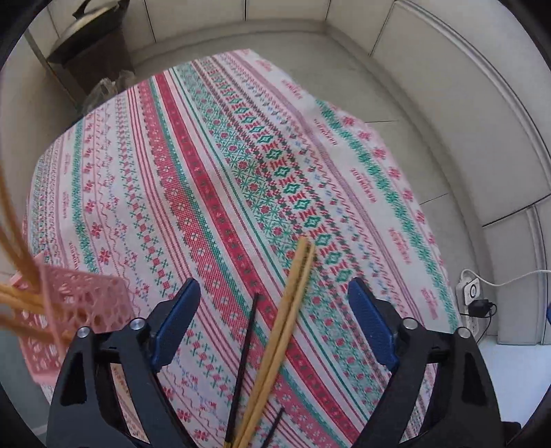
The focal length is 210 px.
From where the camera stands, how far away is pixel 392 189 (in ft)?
0.654

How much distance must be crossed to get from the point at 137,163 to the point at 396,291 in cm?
28.4

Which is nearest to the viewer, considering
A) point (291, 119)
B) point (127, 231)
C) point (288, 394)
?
point (288, 394)

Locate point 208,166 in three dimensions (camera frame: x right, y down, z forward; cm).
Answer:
(-6.0, -5.3, 17.9)

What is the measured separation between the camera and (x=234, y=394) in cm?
13.3

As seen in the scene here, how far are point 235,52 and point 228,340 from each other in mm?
378

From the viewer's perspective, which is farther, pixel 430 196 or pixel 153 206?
pixel 430 196

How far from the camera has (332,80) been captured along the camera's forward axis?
614 mm

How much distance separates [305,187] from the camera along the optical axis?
0.191 m

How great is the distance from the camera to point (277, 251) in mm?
172

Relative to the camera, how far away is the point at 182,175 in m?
0.175

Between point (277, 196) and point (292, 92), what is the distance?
134 millimetres

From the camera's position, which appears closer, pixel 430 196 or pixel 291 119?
pixel 291 119

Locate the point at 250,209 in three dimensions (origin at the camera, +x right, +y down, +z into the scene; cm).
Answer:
(-2.2, -1.3, 18.0)

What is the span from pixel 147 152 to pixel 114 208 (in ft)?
0.219

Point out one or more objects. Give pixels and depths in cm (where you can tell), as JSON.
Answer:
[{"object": "patterned tablecloth", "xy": [214, 165], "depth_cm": 17.9}, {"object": "pink lattice basket", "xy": [74, 310]}]

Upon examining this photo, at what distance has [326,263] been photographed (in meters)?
0.173

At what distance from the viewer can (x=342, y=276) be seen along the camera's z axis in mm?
170
